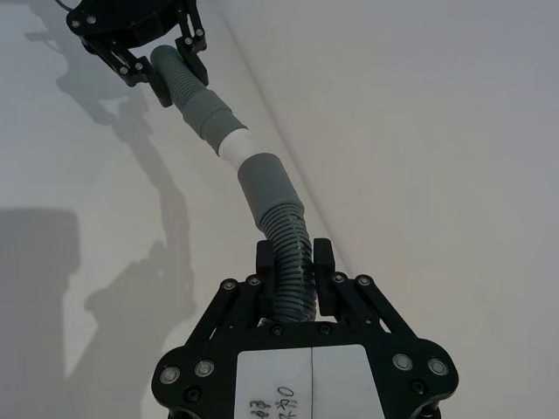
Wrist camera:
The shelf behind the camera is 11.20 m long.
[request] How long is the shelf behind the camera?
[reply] 11.20 m
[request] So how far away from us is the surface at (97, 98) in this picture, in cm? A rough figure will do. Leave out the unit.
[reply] 32
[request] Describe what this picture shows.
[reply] Two black grippers hold opposite ends of a grey ribbed hose with a white section in the middle, against a pale background with shadows.
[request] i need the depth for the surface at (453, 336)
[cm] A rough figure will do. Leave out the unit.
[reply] 49
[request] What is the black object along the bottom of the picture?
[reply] A robot gripper
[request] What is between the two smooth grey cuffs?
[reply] A short white section
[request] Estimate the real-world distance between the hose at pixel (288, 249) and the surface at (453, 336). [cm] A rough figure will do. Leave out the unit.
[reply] 44
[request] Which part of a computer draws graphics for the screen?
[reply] The graphics card (GPU)
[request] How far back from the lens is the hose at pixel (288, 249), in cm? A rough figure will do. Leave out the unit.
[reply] 17
